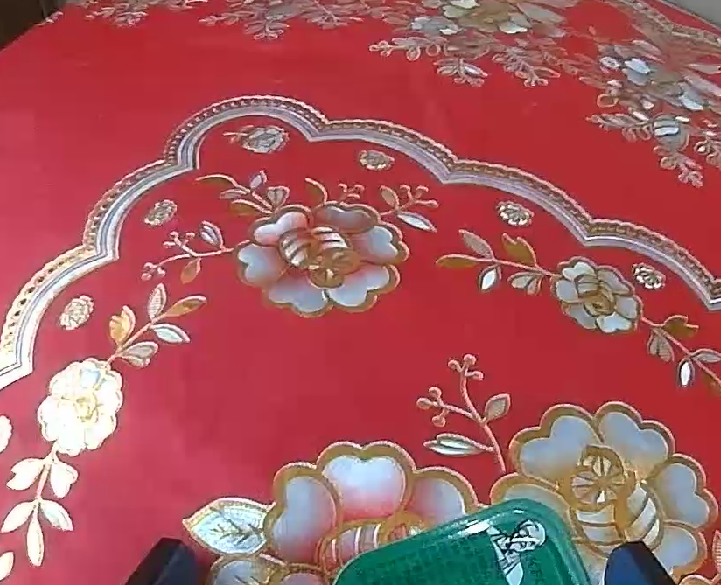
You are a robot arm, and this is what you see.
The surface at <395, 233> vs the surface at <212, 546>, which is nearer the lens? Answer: the surface at <212, 546>
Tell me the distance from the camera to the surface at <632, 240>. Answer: 0.171 m
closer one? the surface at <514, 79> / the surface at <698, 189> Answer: the surface at <698, 189>
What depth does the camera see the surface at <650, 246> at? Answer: 0.170 m
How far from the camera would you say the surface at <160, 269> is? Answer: 0.158 m
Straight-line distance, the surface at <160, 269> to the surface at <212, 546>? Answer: 0.085 m
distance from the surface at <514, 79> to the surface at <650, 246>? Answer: 0.104 m
